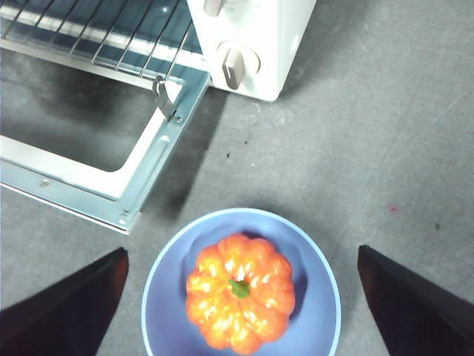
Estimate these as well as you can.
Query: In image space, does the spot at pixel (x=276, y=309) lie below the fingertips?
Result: yes
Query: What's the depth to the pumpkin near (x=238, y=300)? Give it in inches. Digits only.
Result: 8.9
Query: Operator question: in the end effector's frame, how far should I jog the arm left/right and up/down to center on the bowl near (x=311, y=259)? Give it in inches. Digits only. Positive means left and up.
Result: (-2.0, -2.9)
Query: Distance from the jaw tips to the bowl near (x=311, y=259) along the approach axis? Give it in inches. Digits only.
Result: 4.1
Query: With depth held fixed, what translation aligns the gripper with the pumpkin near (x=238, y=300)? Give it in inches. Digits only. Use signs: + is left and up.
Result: (+0.1, -3.4)
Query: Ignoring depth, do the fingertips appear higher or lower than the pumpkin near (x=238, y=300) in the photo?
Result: higher
